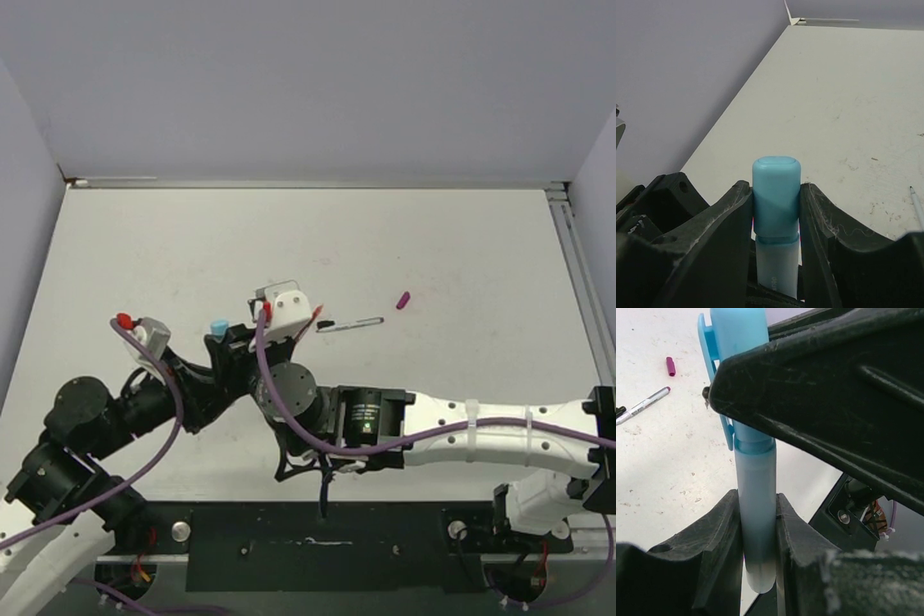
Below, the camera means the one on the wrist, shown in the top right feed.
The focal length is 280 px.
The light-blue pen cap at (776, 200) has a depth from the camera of 13.2 centimeters.
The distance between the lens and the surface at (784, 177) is 13.0 centimeters.
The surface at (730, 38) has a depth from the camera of 69.8 centimeters.
